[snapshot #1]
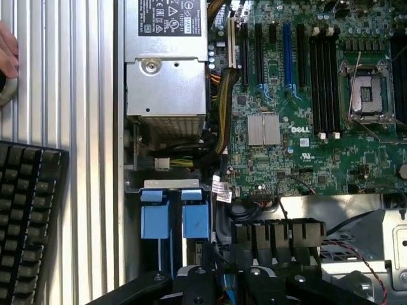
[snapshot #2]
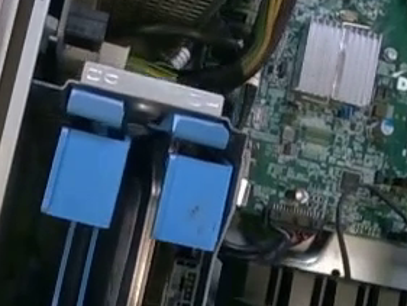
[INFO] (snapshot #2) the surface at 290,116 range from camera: 12.8 in
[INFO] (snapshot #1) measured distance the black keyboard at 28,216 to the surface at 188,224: 9.4 in
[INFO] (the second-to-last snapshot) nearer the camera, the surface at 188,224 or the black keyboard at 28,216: the surface at 188,224
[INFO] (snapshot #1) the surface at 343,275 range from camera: 10.1 in
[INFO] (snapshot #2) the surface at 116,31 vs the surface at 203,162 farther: the surface at 116,31
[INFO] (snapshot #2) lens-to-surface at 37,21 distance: 5.9 in
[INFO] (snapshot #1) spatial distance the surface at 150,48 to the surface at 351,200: 13.4 in
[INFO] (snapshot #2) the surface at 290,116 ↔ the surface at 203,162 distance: 6.4 in
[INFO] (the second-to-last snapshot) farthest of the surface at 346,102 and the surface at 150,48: the surface at 346,102
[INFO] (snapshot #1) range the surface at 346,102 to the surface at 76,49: 15.6 in
